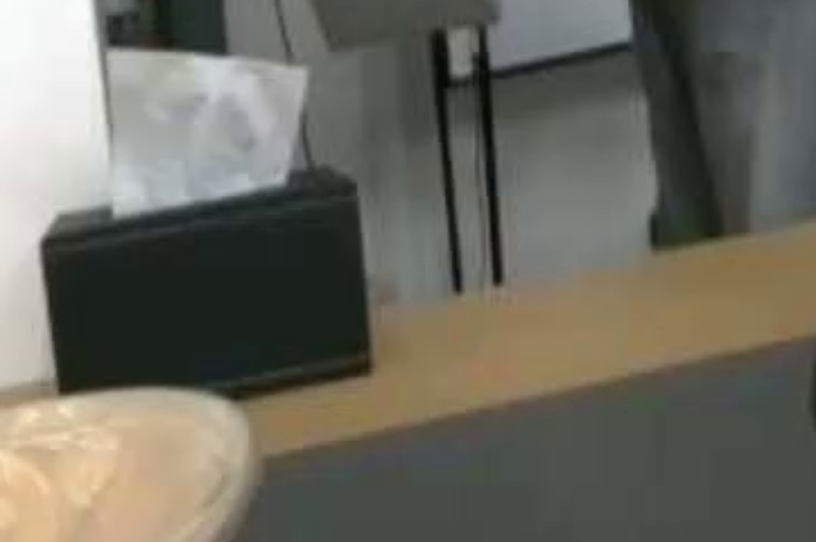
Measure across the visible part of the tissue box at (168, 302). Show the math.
Actual size: about 19.5 cm
Endpoints: (50, 324), (361, 268)
Apparent size = sqrt((361 - 50)^2 + (324 - 268)^2) = 316 px
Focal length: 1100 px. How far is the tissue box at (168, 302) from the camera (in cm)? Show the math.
Depth = focal length * actual size / apparent size = 1100 * 19.5 / 316 = 67.9 cm
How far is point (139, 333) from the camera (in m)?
0.68
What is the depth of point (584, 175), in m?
2.95
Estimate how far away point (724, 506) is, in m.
0.47
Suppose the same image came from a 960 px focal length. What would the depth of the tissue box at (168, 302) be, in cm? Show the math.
Depth = focal length * actual size / apparent size = 960 * 19.5 / 316 = 59.2 cm
